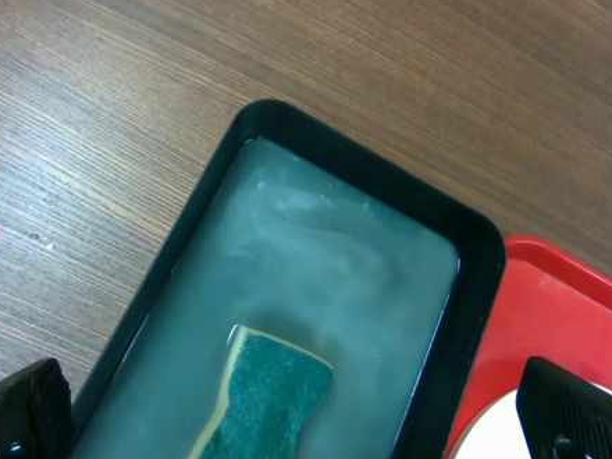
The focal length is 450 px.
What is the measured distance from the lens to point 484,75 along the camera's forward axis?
0.362m

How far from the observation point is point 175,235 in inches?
9.44

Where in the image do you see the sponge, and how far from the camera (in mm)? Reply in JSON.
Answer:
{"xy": [264, 388], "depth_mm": 241}

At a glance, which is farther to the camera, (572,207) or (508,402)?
(572,207)

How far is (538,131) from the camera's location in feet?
1.195

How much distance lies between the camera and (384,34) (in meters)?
0.345

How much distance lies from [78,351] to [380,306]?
182mm

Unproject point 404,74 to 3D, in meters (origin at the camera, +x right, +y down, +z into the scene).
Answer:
(0.074, -0.118, 0.342)

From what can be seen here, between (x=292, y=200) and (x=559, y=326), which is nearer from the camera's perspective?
(x=292, y=200)

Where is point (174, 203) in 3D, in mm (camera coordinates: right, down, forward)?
(-81, -16, 277)

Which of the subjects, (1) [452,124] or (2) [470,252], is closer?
(2) [470,252]

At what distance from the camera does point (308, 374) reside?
9.79 inches

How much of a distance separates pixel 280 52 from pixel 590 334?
0.304m

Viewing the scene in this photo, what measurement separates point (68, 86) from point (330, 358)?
234mm

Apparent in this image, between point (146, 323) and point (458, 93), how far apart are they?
0.917 feet

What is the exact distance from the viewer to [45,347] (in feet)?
0.798

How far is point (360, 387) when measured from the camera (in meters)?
0.282

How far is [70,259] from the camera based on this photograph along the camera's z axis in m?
0.255
